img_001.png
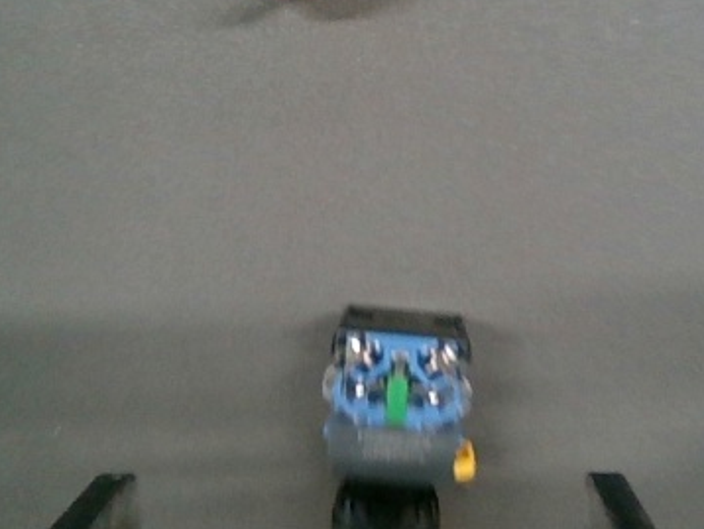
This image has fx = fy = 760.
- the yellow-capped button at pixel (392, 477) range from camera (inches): 7.7
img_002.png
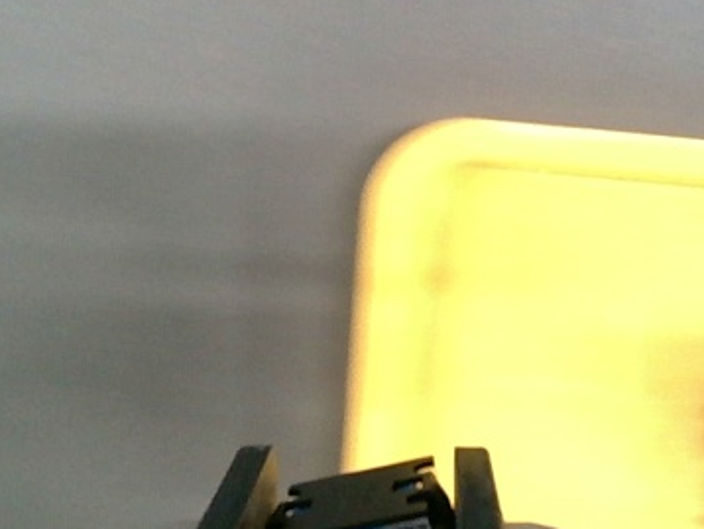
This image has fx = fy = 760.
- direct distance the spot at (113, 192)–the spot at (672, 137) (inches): 8.8
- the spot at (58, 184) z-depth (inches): 12.4
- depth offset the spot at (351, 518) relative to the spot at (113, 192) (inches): -6.5
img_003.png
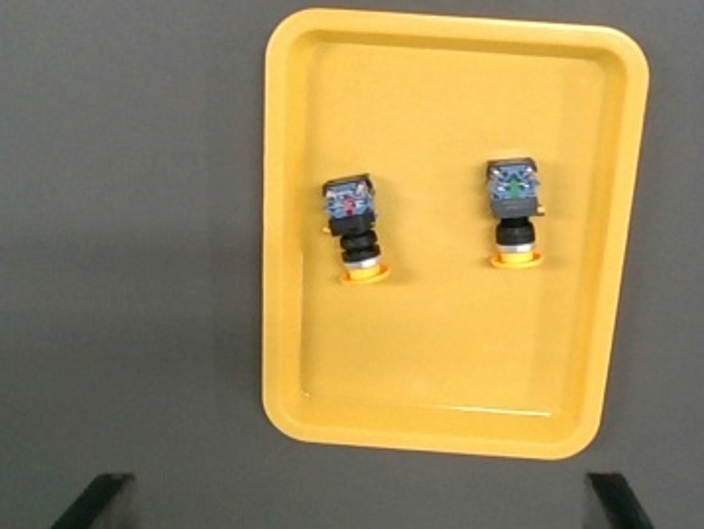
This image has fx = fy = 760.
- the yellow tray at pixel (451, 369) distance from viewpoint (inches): 24.1
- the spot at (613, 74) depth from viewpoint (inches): 20.5
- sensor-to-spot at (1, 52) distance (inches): 22.7
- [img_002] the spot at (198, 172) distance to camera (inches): 12.1
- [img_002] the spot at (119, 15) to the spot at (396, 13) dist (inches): 4.1
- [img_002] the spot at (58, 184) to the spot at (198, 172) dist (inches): 2.3
